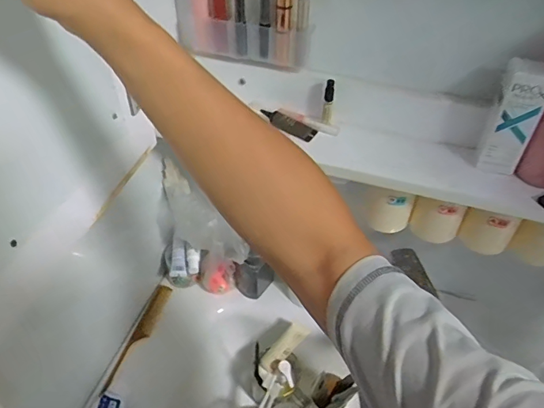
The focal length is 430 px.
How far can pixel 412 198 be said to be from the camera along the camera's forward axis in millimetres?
536

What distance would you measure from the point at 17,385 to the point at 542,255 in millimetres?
719

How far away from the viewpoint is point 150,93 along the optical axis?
0.876 ft

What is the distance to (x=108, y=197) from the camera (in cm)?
49.1

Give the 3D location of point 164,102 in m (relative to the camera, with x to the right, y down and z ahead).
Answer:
(-0.067, -0.063, 0.270)

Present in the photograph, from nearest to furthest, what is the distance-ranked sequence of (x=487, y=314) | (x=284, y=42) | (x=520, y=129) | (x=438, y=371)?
(x=438, y=371) → (x=520, y=129) → (x=284, y=42) → (x=487, y=314)

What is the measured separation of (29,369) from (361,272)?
52.1 cm

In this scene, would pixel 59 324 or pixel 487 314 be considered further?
pixel 487 314

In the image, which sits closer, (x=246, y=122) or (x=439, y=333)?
(x=439, y=333)

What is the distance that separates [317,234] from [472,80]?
37.1cm

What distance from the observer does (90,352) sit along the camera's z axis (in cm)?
63.8

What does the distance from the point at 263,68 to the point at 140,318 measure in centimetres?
46.3

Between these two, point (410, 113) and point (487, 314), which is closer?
point (410, 113)

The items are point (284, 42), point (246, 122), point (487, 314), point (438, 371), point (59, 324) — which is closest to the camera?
point (438, 371)

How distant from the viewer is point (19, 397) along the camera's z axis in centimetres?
57.3

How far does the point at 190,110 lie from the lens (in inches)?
10.75

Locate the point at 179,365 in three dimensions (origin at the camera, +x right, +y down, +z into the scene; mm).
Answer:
(-162, 283, 761)

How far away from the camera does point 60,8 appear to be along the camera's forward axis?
230 mm

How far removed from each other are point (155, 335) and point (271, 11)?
0.552m

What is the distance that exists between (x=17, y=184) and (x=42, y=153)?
0.116 feet

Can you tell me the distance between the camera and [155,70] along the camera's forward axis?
25.7cm

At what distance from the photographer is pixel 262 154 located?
11.39 inches

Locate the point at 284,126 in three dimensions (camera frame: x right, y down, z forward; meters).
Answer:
(0.017, -0.101, 0.563)
